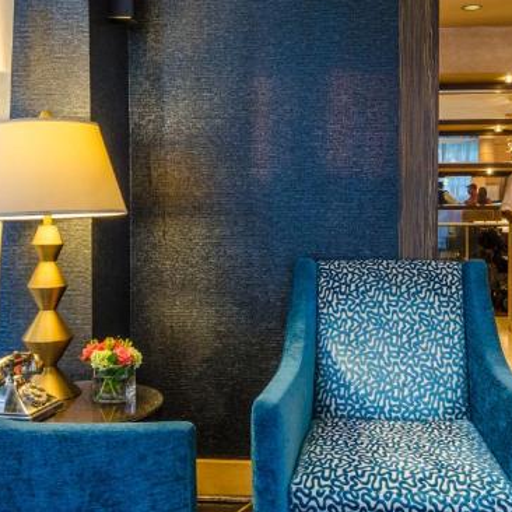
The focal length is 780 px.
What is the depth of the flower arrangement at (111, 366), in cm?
212.1
